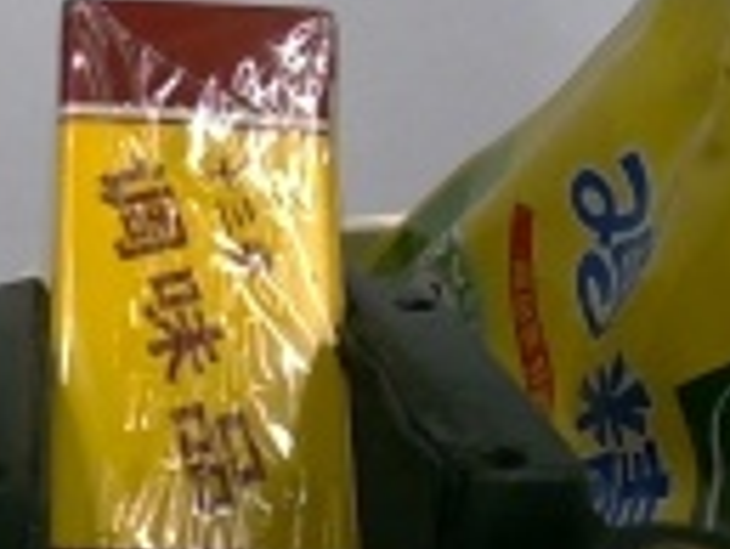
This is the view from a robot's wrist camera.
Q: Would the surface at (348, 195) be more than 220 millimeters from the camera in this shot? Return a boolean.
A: true
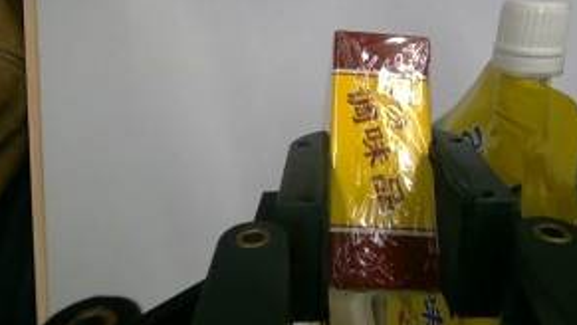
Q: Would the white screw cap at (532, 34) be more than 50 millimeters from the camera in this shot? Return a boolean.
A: true
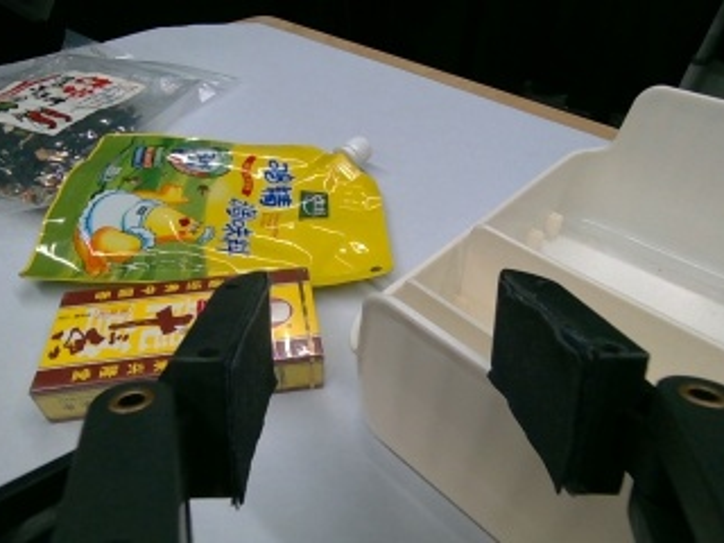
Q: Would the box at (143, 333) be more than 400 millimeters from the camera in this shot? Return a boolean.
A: false
